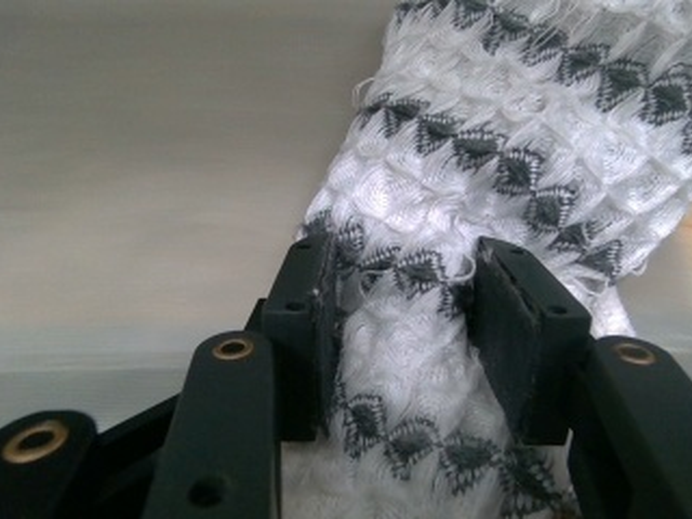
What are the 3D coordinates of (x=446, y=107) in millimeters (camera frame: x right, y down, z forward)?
(22, -33, 100)

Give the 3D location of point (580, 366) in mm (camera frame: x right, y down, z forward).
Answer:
(35, 16, 69)

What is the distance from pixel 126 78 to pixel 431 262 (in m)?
0.133

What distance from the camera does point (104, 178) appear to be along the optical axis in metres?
0.140

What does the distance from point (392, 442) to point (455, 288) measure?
0.102 ft

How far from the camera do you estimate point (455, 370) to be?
0.089 metres

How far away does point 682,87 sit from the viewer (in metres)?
0.093

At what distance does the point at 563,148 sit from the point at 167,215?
0.337ft

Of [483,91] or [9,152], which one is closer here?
[483,91]

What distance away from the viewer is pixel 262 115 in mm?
157

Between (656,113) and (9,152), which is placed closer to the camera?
(656,113)

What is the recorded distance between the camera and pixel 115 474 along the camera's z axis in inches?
2.44

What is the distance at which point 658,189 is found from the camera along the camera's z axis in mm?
94

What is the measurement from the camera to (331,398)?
85 mm

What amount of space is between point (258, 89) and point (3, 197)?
0.083m

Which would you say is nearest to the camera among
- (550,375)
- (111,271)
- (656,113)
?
(550,375)

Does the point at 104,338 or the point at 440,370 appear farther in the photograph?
the point at 104,338

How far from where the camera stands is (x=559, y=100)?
9.7 cm

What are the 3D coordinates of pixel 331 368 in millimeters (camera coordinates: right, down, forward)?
(-2, 20, 85)

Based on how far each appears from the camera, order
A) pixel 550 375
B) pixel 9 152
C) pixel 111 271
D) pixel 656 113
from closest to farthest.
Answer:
1. pixel 550 375
2. pixel 656 113
3. pixel 111 271
4. pixel 9 152

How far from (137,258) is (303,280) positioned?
6.6 centimetres

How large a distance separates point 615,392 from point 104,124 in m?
0.157

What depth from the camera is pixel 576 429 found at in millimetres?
67
